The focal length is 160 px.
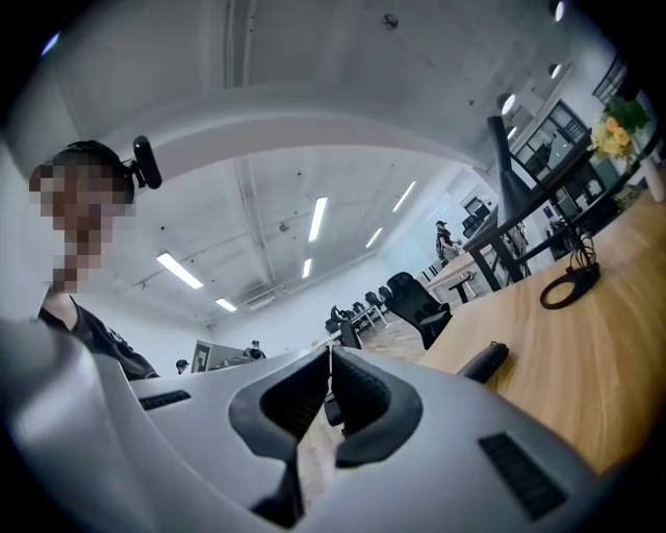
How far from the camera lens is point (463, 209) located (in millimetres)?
3658

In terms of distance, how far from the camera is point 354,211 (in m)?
4.565

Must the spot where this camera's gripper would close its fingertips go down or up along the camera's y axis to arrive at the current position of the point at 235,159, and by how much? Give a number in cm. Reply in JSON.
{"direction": "up", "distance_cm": 146.5}

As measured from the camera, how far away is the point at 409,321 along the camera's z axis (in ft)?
4.069

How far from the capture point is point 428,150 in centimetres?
164.8

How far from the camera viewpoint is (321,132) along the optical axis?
0.908 m

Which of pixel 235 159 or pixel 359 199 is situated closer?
pixel 235 159

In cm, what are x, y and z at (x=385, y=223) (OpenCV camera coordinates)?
(194.3, -165.6, 553.6)

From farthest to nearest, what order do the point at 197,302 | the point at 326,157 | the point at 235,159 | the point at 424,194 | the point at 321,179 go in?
the point at 424,194 > the point at 197,302 > the point at 321,179 > the point at 326,157 > the point at 235,159

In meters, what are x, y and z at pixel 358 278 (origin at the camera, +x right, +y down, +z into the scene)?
(0.917, 0.377, 5.592)

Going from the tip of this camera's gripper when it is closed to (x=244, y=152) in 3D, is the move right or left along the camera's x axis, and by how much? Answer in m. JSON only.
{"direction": "left", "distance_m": 0.529}

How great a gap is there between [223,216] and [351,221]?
3615mm

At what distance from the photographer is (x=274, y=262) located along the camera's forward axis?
442.0 cm

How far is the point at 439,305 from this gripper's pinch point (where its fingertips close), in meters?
1.610

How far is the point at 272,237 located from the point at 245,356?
3.752 metres

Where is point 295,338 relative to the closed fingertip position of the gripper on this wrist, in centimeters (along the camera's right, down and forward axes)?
(-116.7, 213.9, 445.0)

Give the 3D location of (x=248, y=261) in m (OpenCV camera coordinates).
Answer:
(-2.127, -0.156, 3.667)

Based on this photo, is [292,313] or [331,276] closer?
[292,313]

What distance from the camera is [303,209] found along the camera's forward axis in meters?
3.454

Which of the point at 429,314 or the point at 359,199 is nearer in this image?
the point at 429,314

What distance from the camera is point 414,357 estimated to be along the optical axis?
1875 mm

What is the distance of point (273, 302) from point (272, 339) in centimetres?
124.1

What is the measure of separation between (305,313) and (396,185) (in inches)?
201.40

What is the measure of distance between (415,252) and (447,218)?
1.500 m

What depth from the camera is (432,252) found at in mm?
4464

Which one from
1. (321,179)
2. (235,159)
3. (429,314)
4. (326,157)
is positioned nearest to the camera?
(429,314)

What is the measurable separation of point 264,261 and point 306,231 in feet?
4.595
